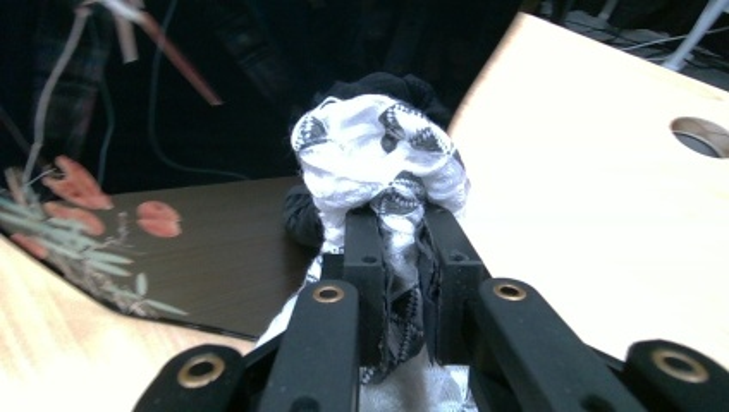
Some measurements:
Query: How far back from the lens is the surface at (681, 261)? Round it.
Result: Around 22 centimetres.
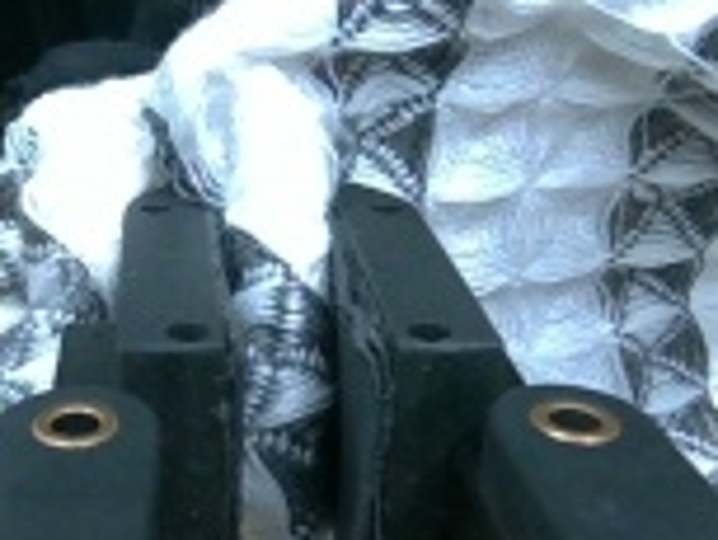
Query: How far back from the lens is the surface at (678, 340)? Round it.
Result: Around 12 centimetres.
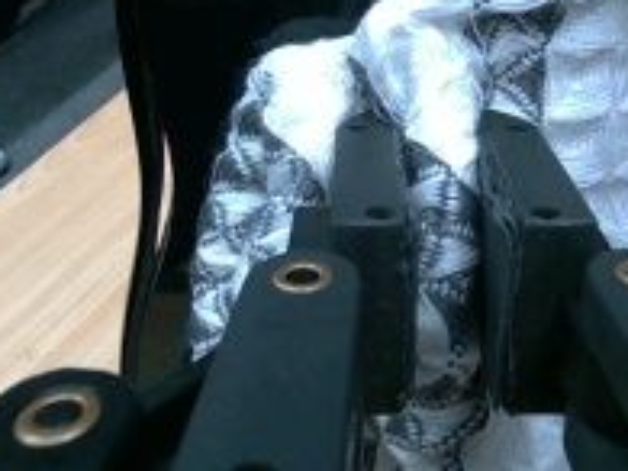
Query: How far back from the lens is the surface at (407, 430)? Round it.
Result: Around 10 centimetres.
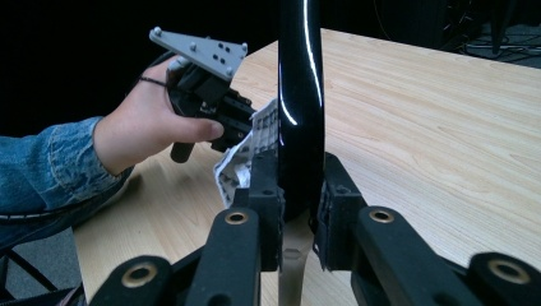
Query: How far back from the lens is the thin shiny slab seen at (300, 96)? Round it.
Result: Around 8 centimetres.
